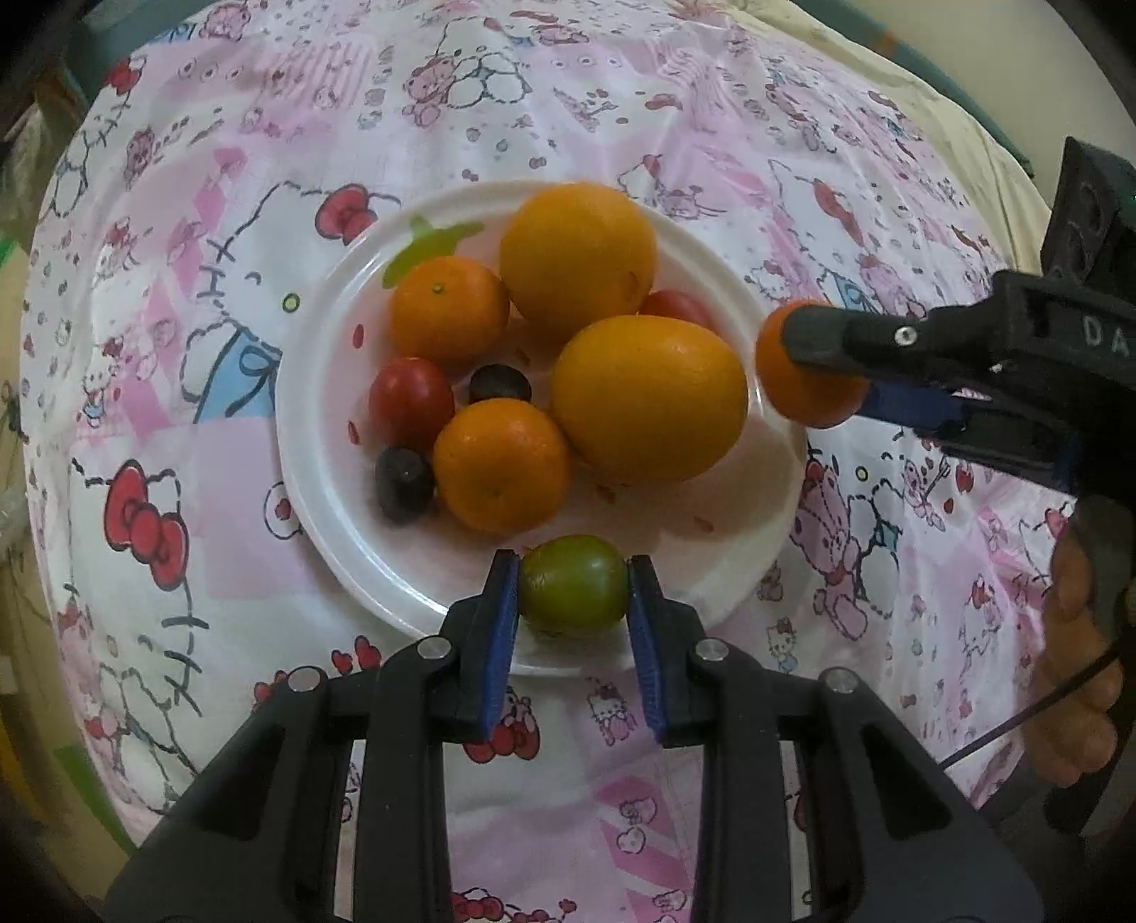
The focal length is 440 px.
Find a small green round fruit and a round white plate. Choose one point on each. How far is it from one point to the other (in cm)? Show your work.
Small green round fruit: at (575, 583), depth ≈ 11.1 cm
Round white plate: at (319, 454), depth ≈ 12.4 cm
Difference across the image ≈ 8.9 cm
Depth difference = 12.4 - 11.1 = 1.3 cm
Straight-line distance = sqrt(difference across the image^2 + depth difference^2) = sqrt(8.9^2 + 1.3^2) = 9.0 cm
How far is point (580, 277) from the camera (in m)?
0.136
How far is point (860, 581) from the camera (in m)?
0.168
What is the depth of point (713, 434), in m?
0.127
